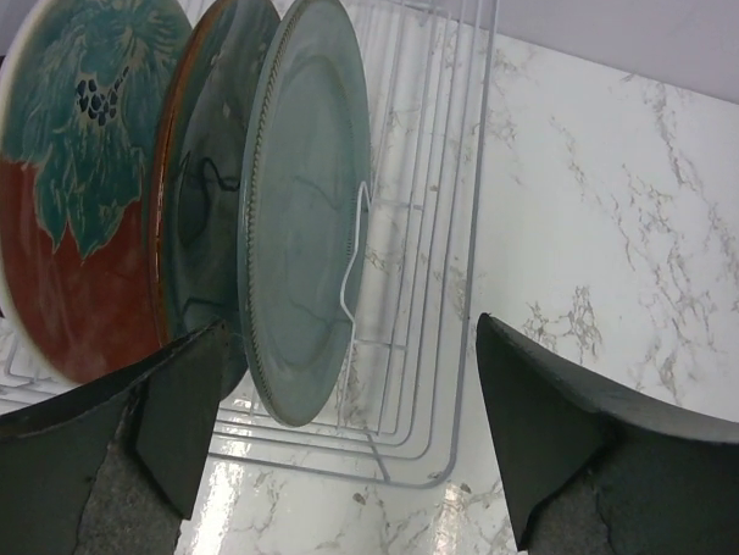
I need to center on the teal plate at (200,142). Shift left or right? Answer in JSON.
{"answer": "left"}
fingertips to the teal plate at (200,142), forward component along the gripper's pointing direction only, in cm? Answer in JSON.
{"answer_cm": 8.3}
